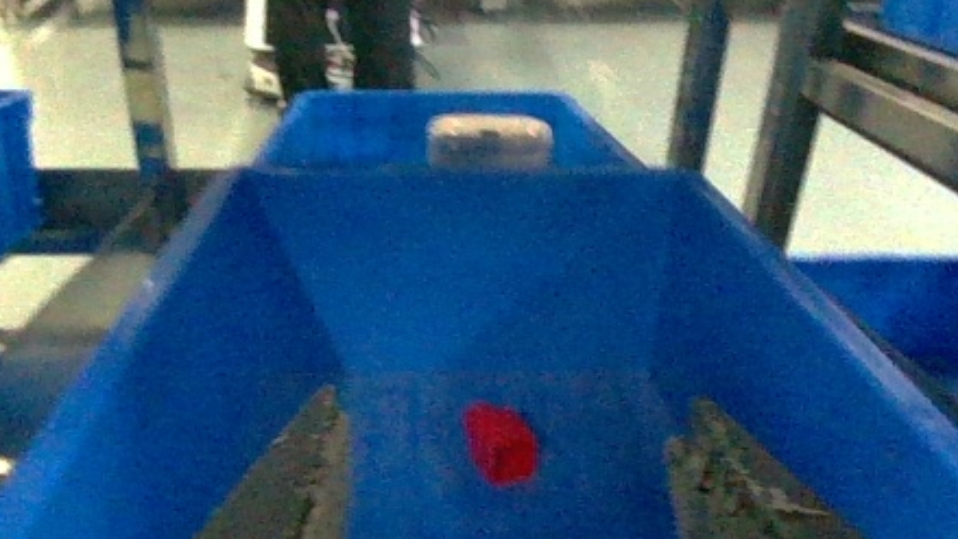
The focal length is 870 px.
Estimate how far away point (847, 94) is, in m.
0.910
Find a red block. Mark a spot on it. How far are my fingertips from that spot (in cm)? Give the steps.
Where the fingertips would meet: pixel (505, 416), depth ≈ 10.1 cm
Red block: pixel (500, 444), depth ≈ 57.4 cm
Ahead = object depth - fingertip depth = 57.4 - 10.1 = 47.3 cm
Right of the fingertips ≈ 3.9 cm
Down from the fingertips ≈ 12.5 cm
Straight-line distance = sqrt(ahead^2 + right^2 + down^2) = sqrt(47.3^2 + 3.9^2 + 12.5^2) = 49.1 cm
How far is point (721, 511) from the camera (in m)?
0.086
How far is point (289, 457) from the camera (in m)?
0.084
